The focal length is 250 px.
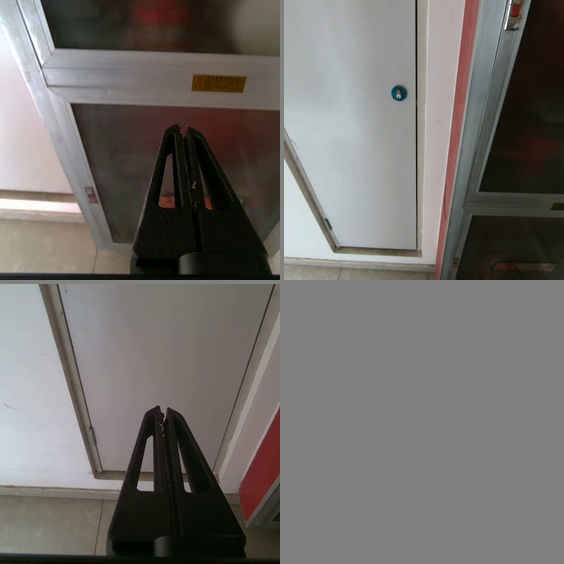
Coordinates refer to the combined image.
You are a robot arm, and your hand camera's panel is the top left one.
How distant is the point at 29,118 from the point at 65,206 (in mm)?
503

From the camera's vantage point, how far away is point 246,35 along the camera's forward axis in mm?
372

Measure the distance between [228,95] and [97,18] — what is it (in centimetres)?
25.6

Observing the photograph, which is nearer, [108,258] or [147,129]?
[147,129]

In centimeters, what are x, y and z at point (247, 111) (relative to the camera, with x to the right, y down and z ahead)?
(20.9, -5.5, 47.4)

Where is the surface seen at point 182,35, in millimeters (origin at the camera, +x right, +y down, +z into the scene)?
(66, -162, 388)

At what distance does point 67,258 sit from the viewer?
1.18 meters

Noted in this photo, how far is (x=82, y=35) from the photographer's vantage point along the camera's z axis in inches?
16.23

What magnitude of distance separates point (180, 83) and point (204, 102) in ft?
0.21

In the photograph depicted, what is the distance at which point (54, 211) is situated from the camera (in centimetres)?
124.2

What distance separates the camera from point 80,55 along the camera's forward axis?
0.44m

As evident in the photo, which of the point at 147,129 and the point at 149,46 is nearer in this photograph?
the point at 149,46

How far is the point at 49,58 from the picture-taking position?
1.470ft

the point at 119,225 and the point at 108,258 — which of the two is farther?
the point at 108,258

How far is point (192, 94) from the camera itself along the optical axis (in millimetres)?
460

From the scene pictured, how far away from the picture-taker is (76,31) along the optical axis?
0.41 metres

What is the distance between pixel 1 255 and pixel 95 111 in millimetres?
1042

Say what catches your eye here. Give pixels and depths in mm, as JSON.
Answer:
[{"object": "small gold nameplate", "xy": [219, 83], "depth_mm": 436}]
